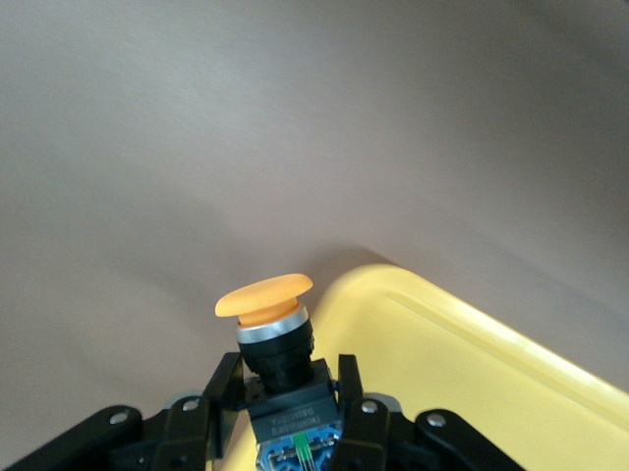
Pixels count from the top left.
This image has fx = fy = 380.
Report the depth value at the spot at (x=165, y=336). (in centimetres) 25.2 centimetres
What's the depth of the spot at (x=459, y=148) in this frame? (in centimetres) 24.1 centimetres
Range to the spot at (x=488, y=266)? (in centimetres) 24.8 centimetres
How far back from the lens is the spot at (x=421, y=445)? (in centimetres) 10.4 centimetres
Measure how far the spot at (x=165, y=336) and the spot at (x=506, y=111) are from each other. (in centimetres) 26.5 centimetres
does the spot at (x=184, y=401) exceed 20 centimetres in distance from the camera no
